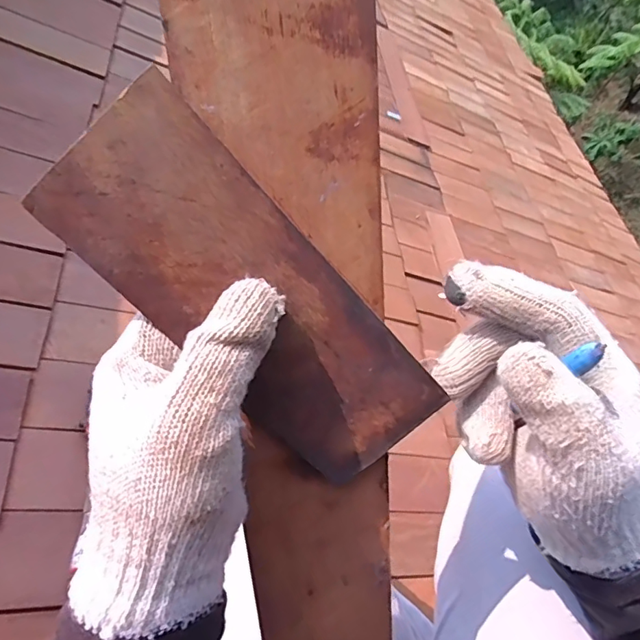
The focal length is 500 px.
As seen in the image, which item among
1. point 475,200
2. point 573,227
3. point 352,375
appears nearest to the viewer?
point 352,375

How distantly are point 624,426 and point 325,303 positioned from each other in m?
0.149

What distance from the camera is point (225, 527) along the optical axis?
22.1cm

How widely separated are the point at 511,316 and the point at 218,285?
140 millimetres

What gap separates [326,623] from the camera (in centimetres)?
29.8

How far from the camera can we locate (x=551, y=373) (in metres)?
0.207

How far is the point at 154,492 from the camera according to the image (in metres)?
0.191

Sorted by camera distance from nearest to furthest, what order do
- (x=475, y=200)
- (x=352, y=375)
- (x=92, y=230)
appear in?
(x=92, y=230), (x=352, y=375), (x=475, y=200)

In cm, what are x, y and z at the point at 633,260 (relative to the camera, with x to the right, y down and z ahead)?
(109.3, -20.7, 173.5)

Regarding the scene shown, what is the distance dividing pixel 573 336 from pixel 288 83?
17.1 cm

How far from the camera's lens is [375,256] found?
0.740 feet

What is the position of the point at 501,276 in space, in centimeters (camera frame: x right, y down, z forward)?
(8.9, -2.1, 24.5)

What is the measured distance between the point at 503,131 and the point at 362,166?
1.832 metres

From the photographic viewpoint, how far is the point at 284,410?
0.238 metres

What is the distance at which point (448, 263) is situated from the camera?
108.8 cm

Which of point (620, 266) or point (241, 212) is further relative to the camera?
point (620, 266)

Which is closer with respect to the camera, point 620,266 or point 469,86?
point 620,266

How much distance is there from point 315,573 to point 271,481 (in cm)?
6.8

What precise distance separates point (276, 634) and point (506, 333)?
0.717 ft

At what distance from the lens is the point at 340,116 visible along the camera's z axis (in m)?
0.204

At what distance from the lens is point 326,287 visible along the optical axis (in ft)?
0.720

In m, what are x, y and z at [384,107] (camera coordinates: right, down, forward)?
(0.182, -0.606, 1.417)
